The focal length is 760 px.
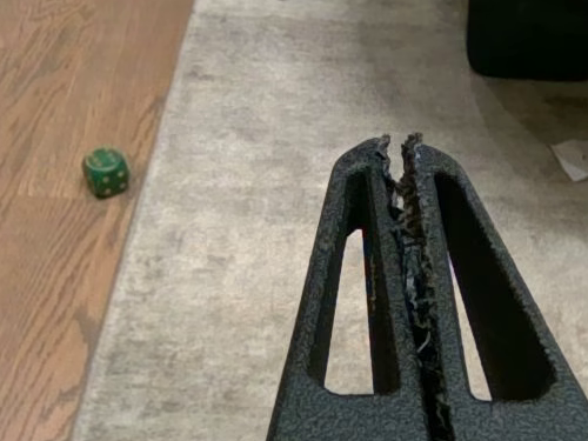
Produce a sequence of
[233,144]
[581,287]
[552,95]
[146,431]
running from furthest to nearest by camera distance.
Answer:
[552,95], [233,144], [581,287], [146,431]

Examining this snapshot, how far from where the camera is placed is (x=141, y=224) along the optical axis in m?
0.988

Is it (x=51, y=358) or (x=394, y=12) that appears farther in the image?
(x=394, y=12)

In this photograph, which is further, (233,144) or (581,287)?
(233,144)

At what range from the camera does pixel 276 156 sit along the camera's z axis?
1.086m

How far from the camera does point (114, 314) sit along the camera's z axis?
35.06 inches

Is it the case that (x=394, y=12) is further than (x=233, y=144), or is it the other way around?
(x=394, y=12)

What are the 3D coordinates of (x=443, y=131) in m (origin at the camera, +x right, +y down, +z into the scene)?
(0.218, -0.132, 1.132)

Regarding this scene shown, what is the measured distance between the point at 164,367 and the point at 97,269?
0.551ft

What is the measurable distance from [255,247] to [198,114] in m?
0.276

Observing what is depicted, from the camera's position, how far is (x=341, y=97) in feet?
3.904

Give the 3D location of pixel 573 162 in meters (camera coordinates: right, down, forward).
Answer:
(0.397, -0.083, 1.096)

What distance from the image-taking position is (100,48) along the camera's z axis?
4.128ft

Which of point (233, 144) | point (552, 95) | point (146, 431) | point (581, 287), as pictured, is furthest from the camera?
point (552, 95)

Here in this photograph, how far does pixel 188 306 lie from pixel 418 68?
23.05 inches

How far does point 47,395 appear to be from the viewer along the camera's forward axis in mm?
824

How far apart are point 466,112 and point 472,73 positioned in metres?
0.106

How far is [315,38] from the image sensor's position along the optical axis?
1.302 m

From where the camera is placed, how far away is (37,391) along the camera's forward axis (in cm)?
82.8

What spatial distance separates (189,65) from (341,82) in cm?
24.2

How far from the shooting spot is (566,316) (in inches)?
35.69

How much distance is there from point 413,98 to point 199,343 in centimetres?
54.1

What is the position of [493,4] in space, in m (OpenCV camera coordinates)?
(0.293, -0.321, 1.130)
